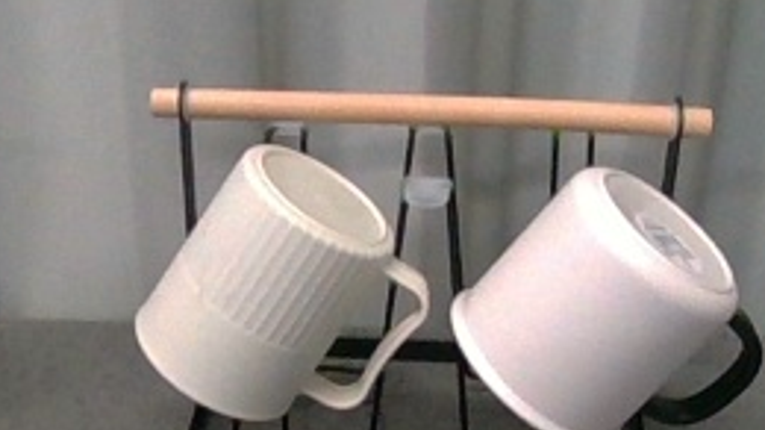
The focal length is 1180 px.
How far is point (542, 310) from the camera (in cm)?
47.9
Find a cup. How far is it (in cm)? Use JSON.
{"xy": [289, 248], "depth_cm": 48.6}
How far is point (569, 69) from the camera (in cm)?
65.7
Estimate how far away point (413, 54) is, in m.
0.630
